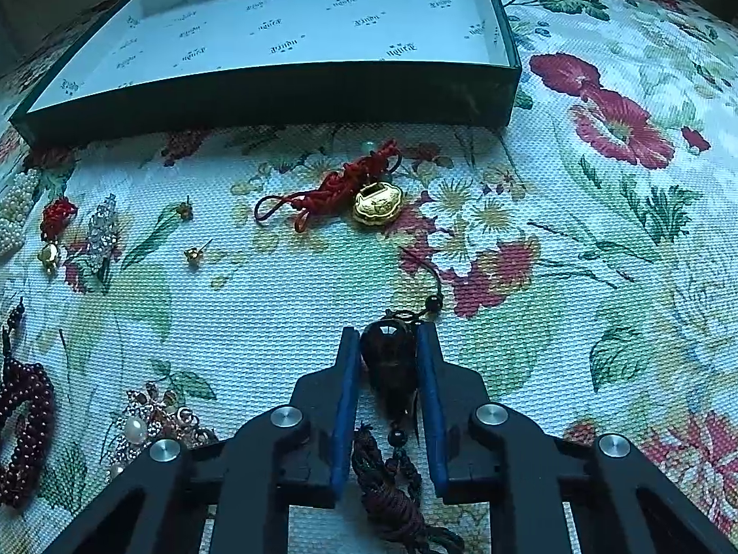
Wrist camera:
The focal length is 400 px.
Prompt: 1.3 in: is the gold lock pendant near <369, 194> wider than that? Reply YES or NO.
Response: NO

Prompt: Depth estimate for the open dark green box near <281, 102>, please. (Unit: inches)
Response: 7.0

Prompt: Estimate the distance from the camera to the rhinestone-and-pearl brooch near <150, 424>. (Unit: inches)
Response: 4.1

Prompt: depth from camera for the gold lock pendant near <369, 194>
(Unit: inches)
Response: 6.1

